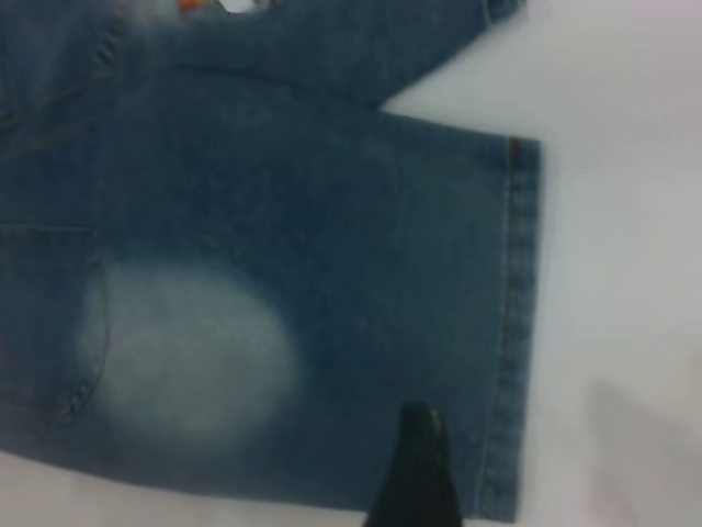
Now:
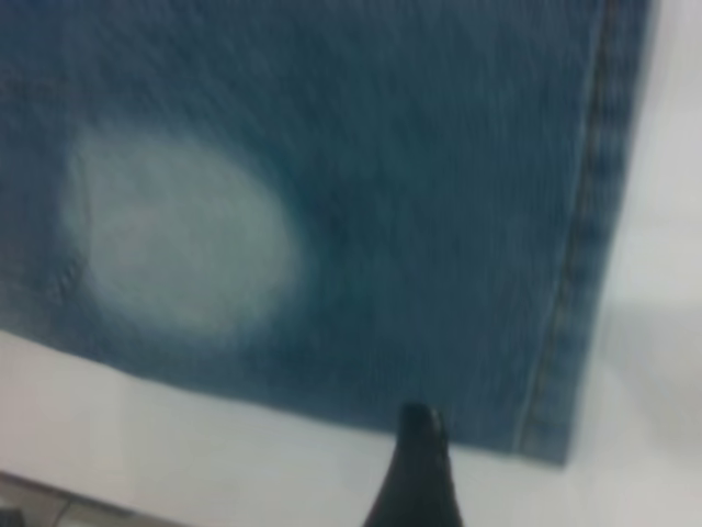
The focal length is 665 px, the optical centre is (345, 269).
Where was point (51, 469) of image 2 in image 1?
out of view
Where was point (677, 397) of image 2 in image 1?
[557, 488]
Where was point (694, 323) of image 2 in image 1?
[566, 431]
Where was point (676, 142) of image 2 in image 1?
[548, 303]
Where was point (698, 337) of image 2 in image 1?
[569, 442]
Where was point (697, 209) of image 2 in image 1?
[564, 349]
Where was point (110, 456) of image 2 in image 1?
out of view
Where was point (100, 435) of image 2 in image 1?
out of view
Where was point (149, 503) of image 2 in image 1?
out of view
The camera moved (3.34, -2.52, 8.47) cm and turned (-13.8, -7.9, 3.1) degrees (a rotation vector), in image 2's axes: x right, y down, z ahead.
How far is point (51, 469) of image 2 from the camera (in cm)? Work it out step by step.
In image 1: out of view, so can't triangulate
Depth by eye ≈ 41.7 cm
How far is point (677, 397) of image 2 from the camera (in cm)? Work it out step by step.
In image 1: (557, 488)
Lens distortion: small
With the camera's turn undone = (557, 488) rotated by (13.8, 7.9, -3.1) degrees = (658, 313)
Shift in y = 313 − 397 = -84 px
Pixels from centre = 313 − 269 = 44 px
Depth = (focal length × move down − pixels from centre × move ahead) / shift = (665 × (-2.52) − 44 × 8.47) / (-84) = (-1675.8 − 372.68) / (-84) = -2048.48 / (-84) = 24.4 cm
